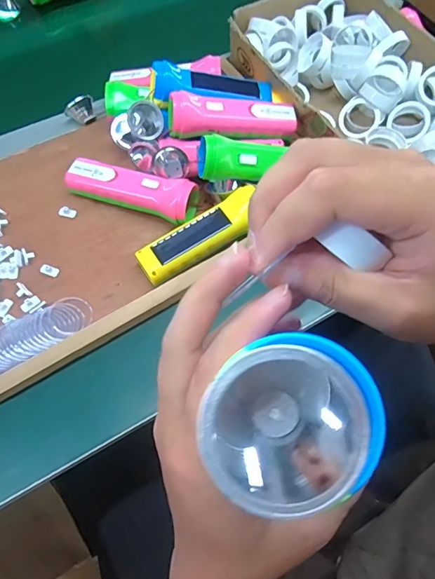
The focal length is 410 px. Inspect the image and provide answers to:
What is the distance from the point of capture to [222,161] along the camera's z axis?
0.466 m

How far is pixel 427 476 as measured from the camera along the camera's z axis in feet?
1.036

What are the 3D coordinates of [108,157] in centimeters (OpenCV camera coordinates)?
(-14.3, -17.3, 53.8)

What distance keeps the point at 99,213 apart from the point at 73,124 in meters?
0.161

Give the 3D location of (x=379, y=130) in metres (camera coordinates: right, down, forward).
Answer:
(0.216, -0.211, 0.546)

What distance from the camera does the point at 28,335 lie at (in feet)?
1.395

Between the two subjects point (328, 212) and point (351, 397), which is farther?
point (328, 212)

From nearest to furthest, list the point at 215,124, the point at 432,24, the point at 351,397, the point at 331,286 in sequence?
1. the point at 351,397
2. the point at 331,286
3. the point at 215,124
4. the point at 432,24

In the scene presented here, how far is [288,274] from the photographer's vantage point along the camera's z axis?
0.170 meters

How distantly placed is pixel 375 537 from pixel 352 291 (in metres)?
0.253

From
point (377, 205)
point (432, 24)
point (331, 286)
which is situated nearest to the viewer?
point (377, 205)

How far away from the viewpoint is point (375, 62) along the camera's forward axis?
21.82 inches

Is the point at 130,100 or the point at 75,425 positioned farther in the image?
the point at 130,100

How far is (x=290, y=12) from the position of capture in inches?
23.20

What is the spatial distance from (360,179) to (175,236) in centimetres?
32.5

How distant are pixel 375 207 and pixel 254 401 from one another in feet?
0.264

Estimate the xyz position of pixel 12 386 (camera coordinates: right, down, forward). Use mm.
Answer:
(-202, 95, 404)

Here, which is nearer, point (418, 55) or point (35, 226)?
point (35, 226)

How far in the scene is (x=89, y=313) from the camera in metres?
0.448

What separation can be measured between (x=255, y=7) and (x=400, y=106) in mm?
245

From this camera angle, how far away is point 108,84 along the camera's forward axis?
1.738 feet

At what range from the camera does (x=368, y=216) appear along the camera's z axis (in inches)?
5.86

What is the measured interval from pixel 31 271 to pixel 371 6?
0.610 meters
